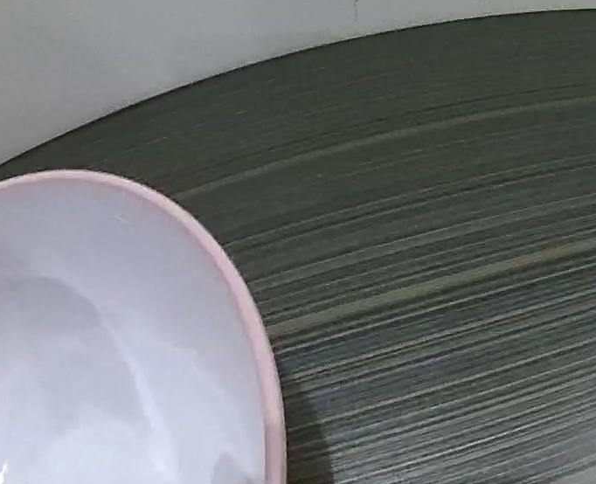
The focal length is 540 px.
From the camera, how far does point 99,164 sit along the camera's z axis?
10.40 inches

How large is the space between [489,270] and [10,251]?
0.161 m

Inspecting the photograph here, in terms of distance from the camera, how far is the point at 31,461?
5.74 inches

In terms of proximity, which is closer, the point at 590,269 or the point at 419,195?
the point at 590,269

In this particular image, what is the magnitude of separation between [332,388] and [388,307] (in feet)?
0.117

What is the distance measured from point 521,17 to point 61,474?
1.053 feet

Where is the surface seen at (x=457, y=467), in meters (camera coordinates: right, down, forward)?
(0.051, 0.069, 0.154)

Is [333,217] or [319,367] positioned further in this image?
[333,217]

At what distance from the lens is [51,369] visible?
0.508ft

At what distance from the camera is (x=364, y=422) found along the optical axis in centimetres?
16.7

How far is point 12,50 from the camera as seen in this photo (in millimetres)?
239

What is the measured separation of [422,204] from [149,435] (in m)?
0.135

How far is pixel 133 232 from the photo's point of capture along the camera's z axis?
127mm

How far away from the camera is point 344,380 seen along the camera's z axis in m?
0.177

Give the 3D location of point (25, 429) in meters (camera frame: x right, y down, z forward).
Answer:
(-0.088, 0.056, 0.150)

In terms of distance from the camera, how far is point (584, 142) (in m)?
0.221

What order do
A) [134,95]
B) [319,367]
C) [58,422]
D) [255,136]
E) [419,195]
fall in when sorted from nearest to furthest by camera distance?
[58,422], [319,367], [419,195], [255,136], [134,95]

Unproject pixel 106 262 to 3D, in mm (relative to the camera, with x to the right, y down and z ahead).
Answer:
(-51, 4, 139)

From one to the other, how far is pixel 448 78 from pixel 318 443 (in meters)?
0.186

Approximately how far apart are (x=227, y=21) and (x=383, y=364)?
0.189 meters

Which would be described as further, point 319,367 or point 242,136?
point 242,136

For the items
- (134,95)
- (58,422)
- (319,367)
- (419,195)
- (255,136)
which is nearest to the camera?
(58,422)

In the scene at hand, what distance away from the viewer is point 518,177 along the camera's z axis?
21.4 cm
